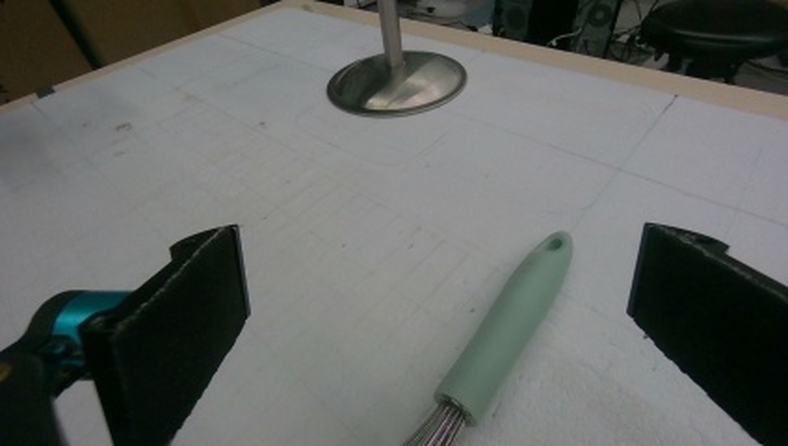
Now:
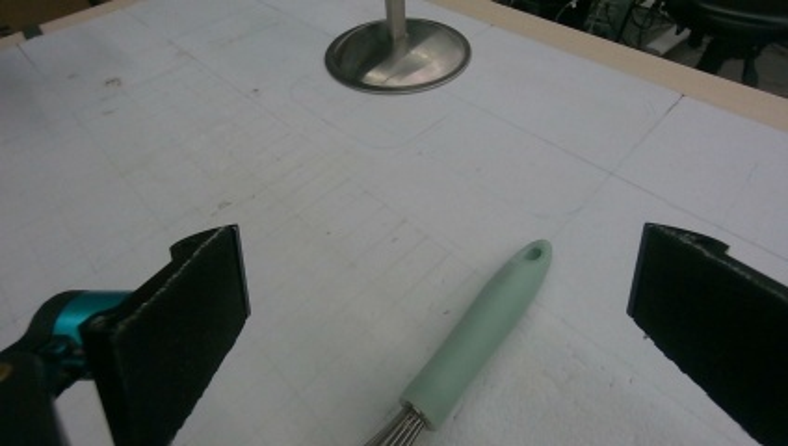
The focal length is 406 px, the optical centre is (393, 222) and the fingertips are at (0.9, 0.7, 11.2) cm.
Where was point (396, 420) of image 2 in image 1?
[434, 417]
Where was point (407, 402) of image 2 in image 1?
[444, 395]
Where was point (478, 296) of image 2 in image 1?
[504, 289]
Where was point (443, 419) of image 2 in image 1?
[481, 415]
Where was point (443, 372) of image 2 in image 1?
[477, 364]
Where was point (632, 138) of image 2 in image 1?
[634, 137]
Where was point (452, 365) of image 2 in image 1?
[486, 356]
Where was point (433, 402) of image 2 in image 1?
[470, 395]
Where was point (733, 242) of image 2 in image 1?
[751, 224]
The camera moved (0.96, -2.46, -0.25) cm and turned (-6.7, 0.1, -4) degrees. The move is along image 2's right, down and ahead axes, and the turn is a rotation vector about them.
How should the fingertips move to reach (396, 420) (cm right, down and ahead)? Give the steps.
In image 1: (434, 417)
Lens distortion: small
With the camera's turn undone = (434, 417) rotated by (6.7, -0.1, 4) degrees = (420, 364)
Shift in y = 364 − 420 = -56 px
Pixels from centre = 364 − 222 = 142 px
Depth = (focal length × move down − pixels from centre × move ahead) ÷ shift = (406 × (-2.46) − 142 × (-0.25)) ÷ (-56) = (-998.76 − (-35.5)) ÷ (-56) = -963.26 ÷ (-56) = 17.2 cm
Right of the camera = (x − centre x) × depth ÷ focal length = (396 − 393) × 17.2 ÷ 406 = 0.1 cm
Down from the camera = (y − centre y) × depth ÷ focal length = (420 − 222) × 17.2 ÷ 406 = 8.4 cm
Offset = (right, down, depth) − fingertips = (0.1, 8.4, 17.2) − (0.9, 0.7, 11.2) = (-0.8, 7.7, 6.0) cm
Between the fingers? no
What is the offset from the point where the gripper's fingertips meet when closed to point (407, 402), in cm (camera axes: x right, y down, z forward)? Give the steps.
In image 1: (444, 395)
Lens distortion: small
With the camera's turn undone = (444, 395) rotated by (6.7, -0.1, 4) degrees = (431, 344)
Shift in y = 344 − 402 = -58 px
Pixels from centre = 344 − 222 = 122 px
Depth = (focal length × move down − pixels from centre × move ahead) ÷ shift = (406 × (-2.46) − 122 × (-0.25)) ÷ (-58) = (-998.76 − (-30.5)) ÷ (-58) = -968.26 ÷ (-58) = 16.7 cm
Right of the camera = (x − centre x) × depth ÷ focal length = (407 − 393) × 16.7 ÷ 406 = 0.6 cm
Down from the camera = (y − centre y) × depth ÷ focal length = (402 − 222) × 16.7 ÷ 406 = 7.4 cm
Offset = (right, down, depth) − fingertips = (0.6, 7.4, 16.7) − (0.9, 0.7, 11.2) = (-0.3, 6.7, 5.5) cm
Between the fingers? no
